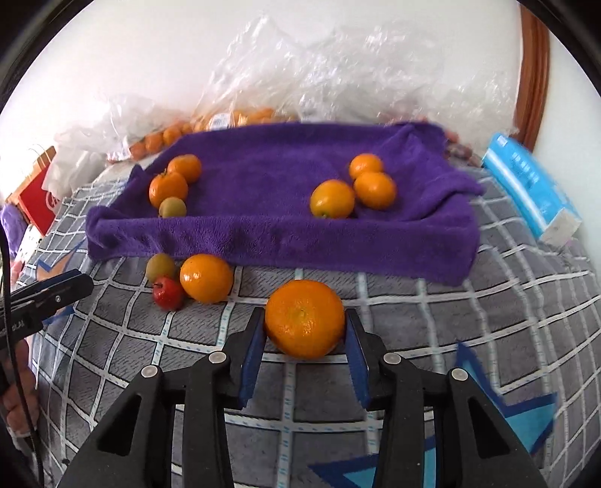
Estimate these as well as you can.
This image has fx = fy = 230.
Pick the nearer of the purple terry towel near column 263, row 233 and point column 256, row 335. Between the purple terry towel near column 263, row 233 and point column 256, row 335, the lens is nearest to point column 256, row 335.
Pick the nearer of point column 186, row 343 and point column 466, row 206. Between point column 186, row 343 and point column 466, row 206, the lens is nearest to point column 186, row 343.
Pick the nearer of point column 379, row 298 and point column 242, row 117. Between point column 379, row 298 and point column 242, row 117, the lens is nearest to point column 379, row 298.
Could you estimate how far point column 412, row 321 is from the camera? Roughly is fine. The camera is separated from point column 412, row 321 by 13 cm.
